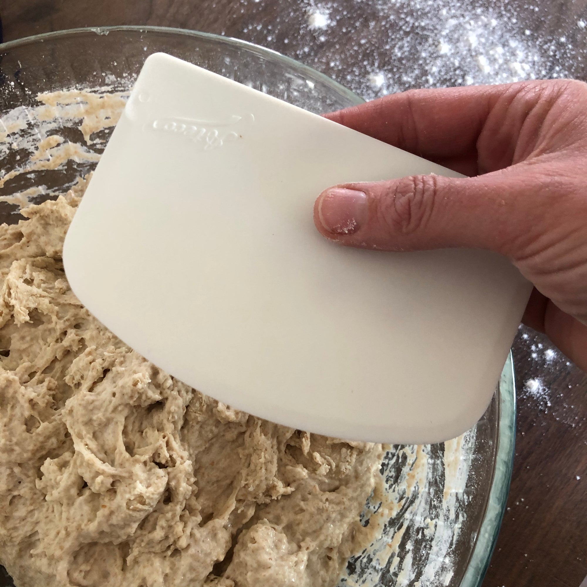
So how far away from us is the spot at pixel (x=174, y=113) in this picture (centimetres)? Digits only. 19.5
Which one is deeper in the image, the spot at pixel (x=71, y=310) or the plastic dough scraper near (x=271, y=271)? spot at pixel (x=71, y=310)
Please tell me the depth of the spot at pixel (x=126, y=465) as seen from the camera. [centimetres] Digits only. 21.3
